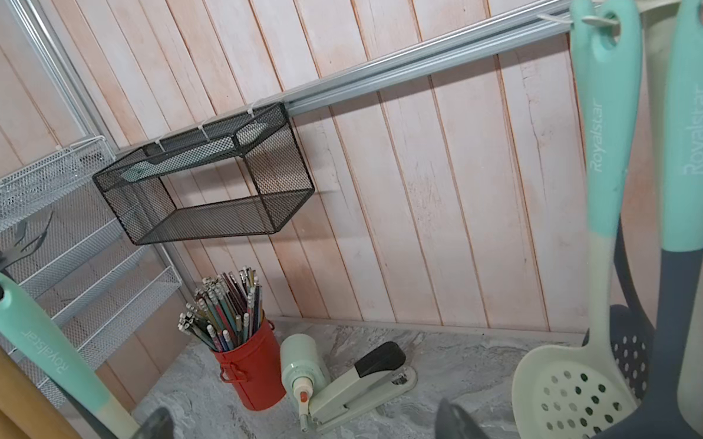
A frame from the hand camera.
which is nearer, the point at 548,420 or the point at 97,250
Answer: The point at 548,420
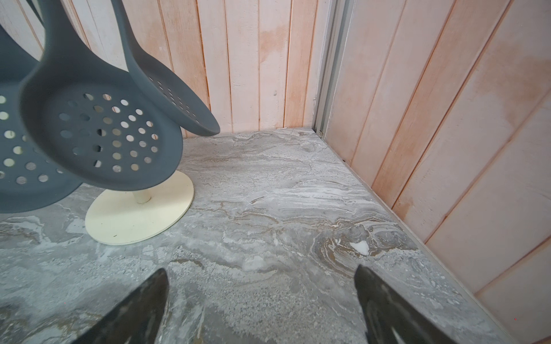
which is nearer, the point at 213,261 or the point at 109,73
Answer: The point at 109,73
